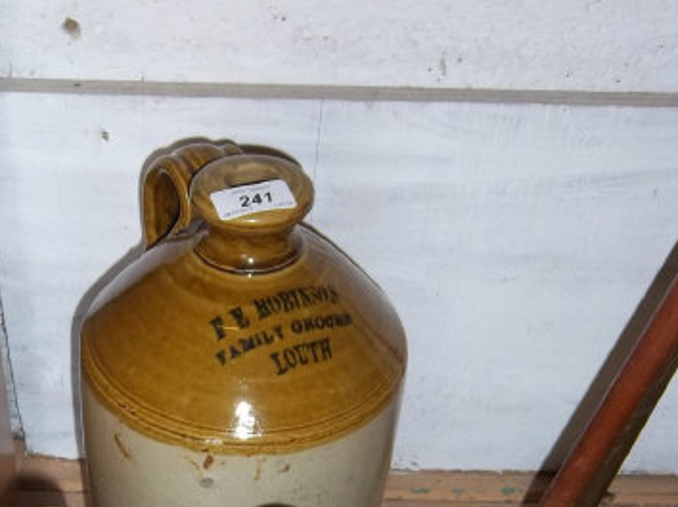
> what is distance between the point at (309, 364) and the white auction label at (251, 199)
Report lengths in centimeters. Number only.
11.3
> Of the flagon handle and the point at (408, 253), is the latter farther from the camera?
Yes
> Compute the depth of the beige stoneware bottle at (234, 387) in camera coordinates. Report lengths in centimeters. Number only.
109.4
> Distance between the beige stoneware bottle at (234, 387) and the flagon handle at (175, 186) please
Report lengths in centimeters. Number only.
16.6
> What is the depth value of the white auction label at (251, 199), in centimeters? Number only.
107.8
